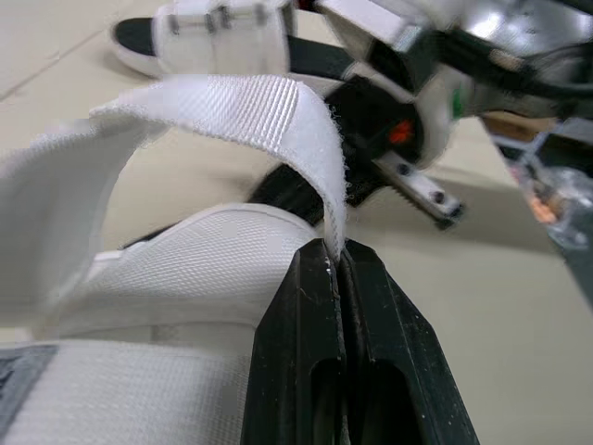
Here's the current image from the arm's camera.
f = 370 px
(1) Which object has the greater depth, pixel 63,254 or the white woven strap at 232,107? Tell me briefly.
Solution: Pixel 63,254 is the farther one.
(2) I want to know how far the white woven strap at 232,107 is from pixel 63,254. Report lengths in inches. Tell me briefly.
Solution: I get 2.6 inches.
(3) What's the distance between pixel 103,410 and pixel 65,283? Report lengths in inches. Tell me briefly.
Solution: My estimate is 1.9 inches.
